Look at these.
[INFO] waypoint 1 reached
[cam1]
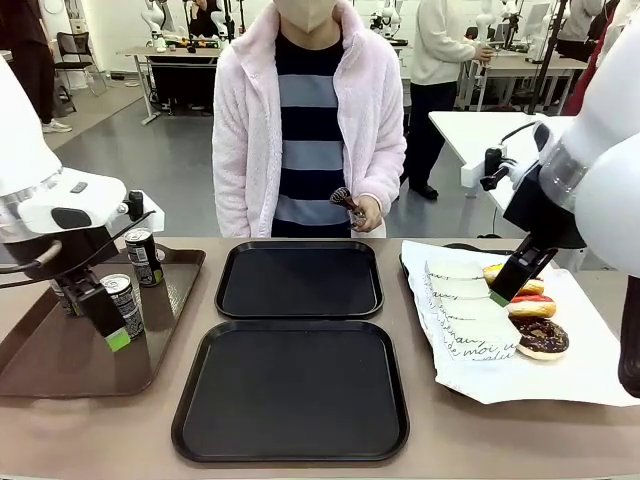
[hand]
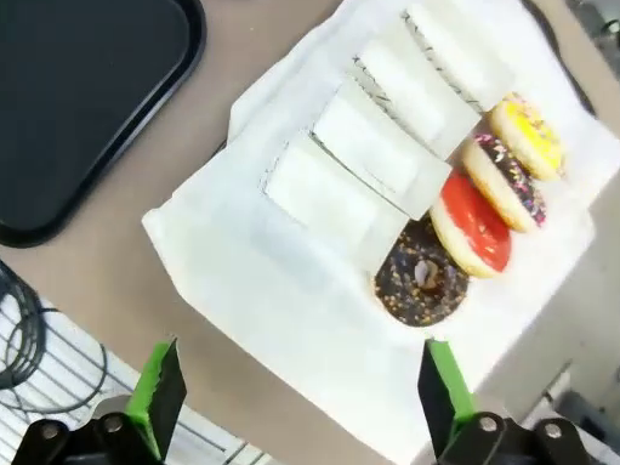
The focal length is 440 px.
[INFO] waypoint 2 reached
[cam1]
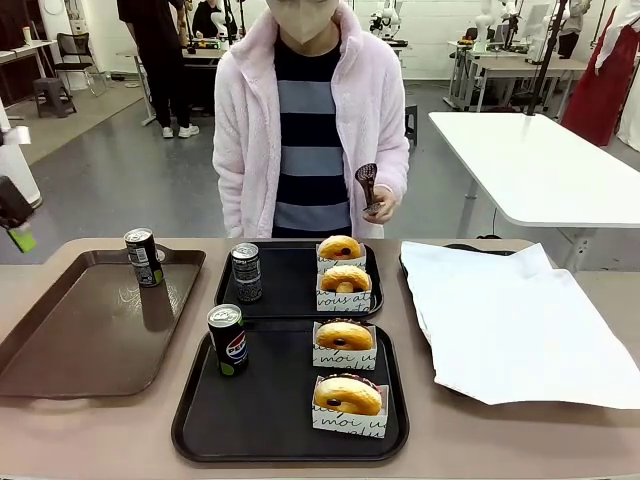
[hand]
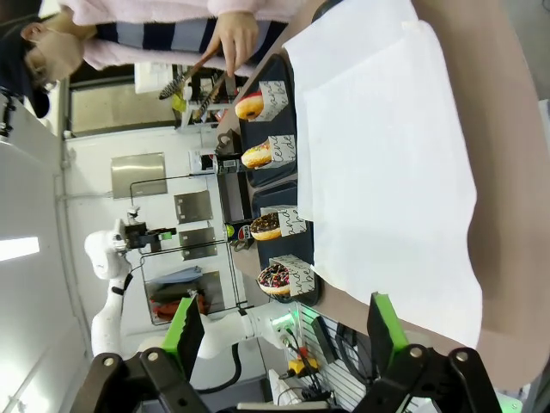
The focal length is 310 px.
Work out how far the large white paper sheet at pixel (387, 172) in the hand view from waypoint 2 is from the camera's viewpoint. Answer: About 36.3 cm.
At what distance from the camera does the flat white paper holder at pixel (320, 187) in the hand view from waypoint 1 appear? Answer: About 28.5 cm.
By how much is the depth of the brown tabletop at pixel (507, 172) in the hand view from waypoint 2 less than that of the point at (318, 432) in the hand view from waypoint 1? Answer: 11.7 cm.
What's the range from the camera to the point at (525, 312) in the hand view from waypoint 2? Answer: About 22.5 cm.
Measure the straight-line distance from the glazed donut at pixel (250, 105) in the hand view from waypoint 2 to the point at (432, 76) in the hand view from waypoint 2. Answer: About 40.5 cm.
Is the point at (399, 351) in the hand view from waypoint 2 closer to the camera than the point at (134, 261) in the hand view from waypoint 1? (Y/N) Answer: Y.
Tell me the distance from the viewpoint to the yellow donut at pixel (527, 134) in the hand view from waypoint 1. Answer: About 28.5 cm.
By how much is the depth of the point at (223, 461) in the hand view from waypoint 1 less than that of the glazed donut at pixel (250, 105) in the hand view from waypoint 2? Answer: 10.5 cm.
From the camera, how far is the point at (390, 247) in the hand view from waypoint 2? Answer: About 38.1 cm.
